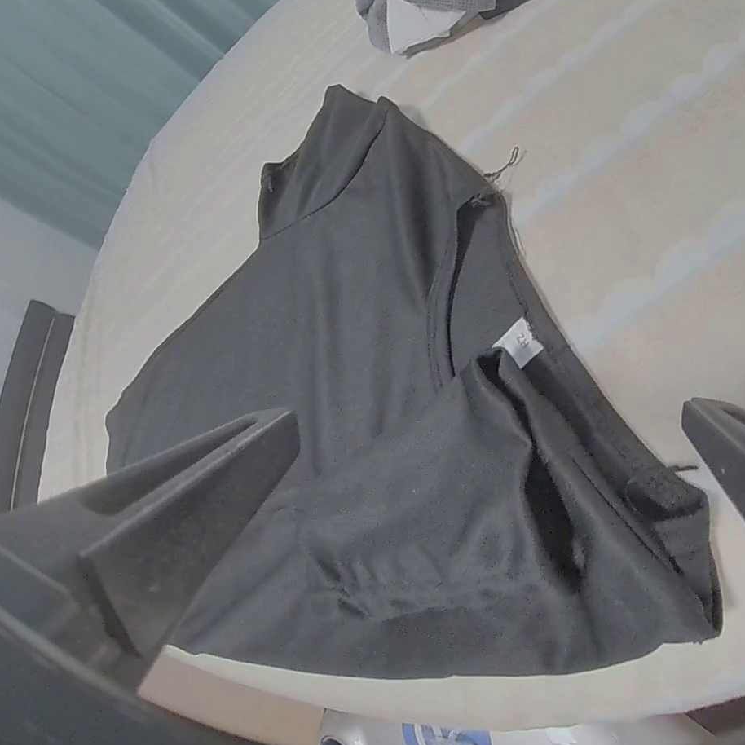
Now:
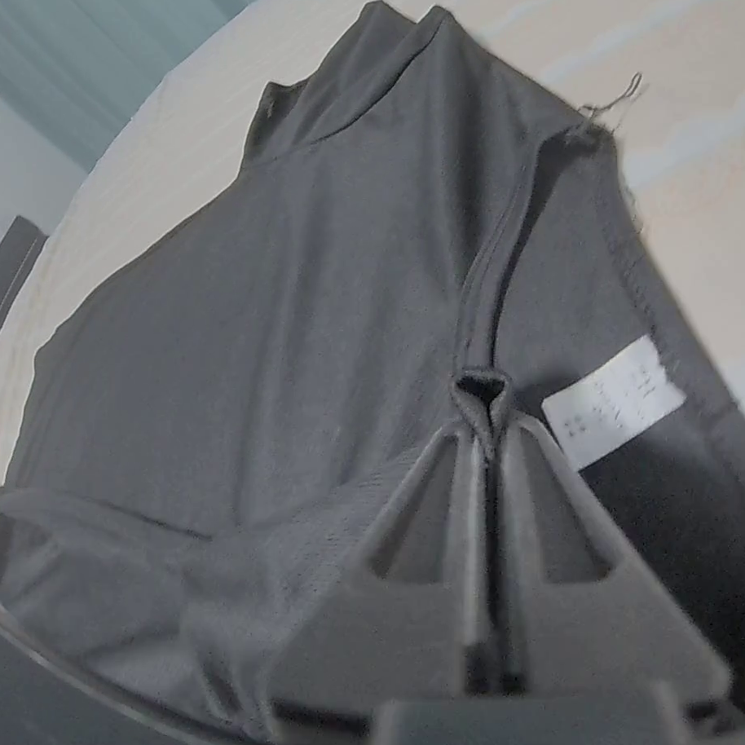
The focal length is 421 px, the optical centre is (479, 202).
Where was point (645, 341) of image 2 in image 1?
[522, 320]
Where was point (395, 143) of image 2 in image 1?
[372, 211]
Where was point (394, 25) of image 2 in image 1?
[353, 105]
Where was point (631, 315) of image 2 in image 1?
[516, 304]
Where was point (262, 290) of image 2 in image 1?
[302, 327]
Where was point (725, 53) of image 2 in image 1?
[576, 118]
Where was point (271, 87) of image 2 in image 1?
[267, 168]
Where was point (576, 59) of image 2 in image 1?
[483, 132]
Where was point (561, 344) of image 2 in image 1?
[484, 327]
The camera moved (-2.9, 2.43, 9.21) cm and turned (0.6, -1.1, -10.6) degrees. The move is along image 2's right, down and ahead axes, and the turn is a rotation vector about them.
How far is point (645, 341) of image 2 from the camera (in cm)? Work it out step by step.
Same point in image 1: (522, 320)
Lens distortion: too large to triangulate
Depth by eye: about 10.0 cm
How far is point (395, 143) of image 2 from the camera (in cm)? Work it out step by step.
Same point in image 1: (372, 211)
Lens distortion: small
Without the rotation = (372, 211) rotated by (-0.6, 1.1, 10.6) degrees = (380, 196)
Shift in y = 196 - 143 = 53 px
Pixels from centre = 196 - 202 = -6 px
Depth = (focal length * move down - pixels from centre * move ahead) / shift = (421 * 2.43 - (-6) * 9.21) / 53 = (1023.03 - (-55.26)) / 53 = 1078.29 / 53 = 20.3 cm
